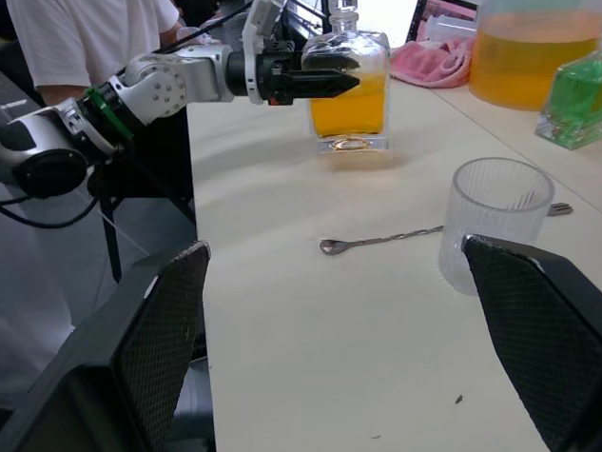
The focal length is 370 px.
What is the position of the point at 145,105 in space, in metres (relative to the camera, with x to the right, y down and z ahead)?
(-0.158, -0.123, 0.378)

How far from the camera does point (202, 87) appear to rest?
39.5cm

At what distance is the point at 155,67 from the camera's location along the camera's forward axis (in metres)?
0.37

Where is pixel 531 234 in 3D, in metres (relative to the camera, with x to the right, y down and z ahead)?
(0.164, 0.006, 0.263)

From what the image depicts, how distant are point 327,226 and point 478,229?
0.521 feet

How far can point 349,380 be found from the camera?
10.62 inches

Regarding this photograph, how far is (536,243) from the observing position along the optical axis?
13.57 inches

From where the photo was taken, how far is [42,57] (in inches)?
31.77

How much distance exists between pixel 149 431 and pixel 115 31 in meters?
1.10

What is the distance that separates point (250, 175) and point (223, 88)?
0.11 meters

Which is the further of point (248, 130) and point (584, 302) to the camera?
point (248, 130)

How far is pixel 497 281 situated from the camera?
0.09m

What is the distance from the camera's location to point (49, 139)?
35.1 centimetres

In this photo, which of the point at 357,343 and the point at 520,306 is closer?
the point at 520,306

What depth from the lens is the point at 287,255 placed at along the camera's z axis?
36.5 centimetres

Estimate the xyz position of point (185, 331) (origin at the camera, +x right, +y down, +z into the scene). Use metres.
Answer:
(-0.026, 0.024, 0.084)

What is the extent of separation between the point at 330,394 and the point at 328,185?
246 mm

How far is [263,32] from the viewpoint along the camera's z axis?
14.85 inches

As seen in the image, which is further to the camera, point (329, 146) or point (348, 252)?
point (329, 146)

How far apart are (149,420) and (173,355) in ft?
0.04

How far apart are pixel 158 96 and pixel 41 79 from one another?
64.5 cm

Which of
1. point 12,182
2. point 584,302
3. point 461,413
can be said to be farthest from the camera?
point 12,182

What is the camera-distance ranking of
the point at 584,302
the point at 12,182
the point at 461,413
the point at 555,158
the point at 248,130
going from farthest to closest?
the point at 248,130 > the point at 555,158 > the point at 12,182 > the point at 461,413 > the point at 584,302
